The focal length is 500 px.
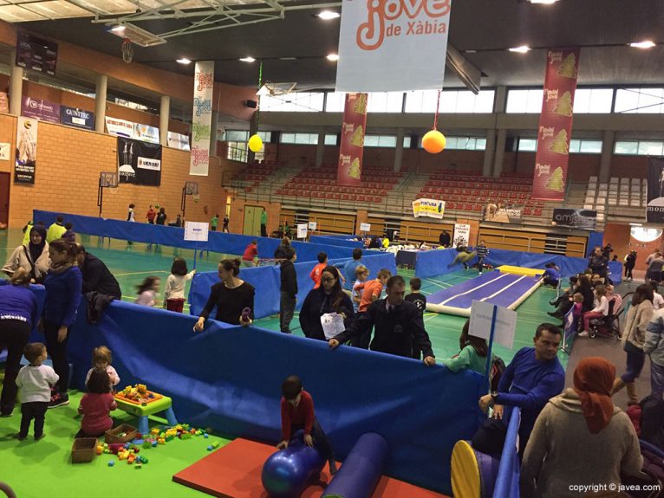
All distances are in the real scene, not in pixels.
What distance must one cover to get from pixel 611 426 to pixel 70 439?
4410 millimetres

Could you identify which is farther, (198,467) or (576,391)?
(198,467)

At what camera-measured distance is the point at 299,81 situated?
2845 cm

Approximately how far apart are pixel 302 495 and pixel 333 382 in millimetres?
996

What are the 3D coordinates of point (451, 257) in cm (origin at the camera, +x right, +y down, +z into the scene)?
(540, 39, 2256)

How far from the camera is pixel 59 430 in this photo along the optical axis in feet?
15.5

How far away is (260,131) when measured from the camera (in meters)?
38.8

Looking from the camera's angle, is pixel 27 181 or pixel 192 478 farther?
pixel 27 181

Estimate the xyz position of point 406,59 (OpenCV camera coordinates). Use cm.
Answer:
(82, -211, 555)

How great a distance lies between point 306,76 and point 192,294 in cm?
2113

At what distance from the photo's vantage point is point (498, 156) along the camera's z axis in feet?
101

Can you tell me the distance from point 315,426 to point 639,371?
4.49 m

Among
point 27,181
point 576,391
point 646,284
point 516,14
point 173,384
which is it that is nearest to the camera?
point 576,391

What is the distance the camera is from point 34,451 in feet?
14.1

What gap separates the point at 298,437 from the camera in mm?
4070

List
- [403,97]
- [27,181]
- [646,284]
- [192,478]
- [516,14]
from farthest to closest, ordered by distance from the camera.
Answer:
[403,97] > [27,181] > [516,14] > [646,284] > [192,478]

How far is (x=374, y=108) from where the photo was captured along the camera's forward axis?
32.8 m

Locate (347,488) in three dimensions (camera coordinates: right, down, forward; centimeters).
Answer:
(11, 171, 354)

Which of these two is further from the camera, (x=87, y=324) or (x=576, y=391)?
(x=87, y=324)

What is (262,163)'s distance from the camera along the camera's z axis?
3697 centimetres

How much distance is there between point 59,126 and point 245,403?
876 inches

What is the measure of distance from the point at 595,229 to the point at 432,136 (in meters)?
18.6

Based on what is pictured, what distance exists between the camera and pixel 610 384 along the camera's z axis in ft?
8.60
